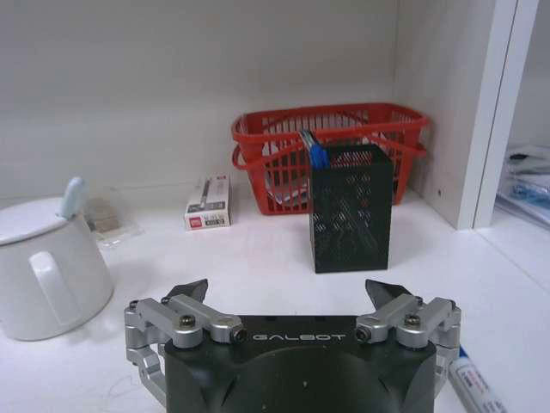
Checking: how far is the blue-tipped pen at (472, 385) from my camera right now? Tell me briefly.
Measured from the camera, the blue-tipped pen at (472, 385) is 8.0 in away.
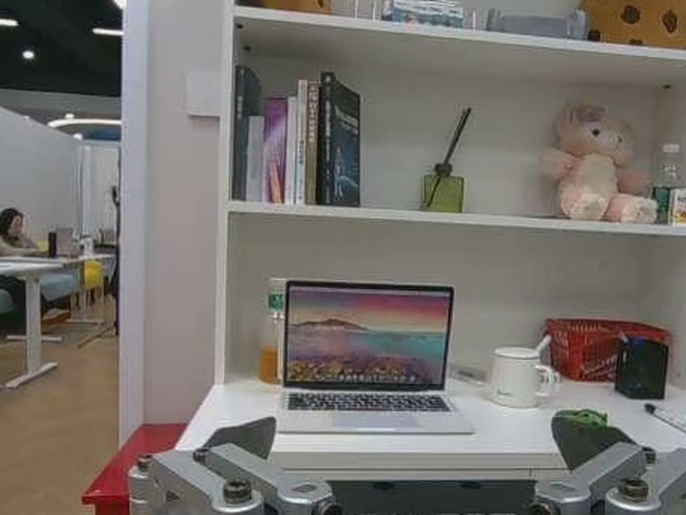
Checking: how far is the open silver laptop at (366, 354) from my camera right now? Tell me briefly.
Measured from the camera, the open silver laptop at (366, 354) is 41.9 in away.
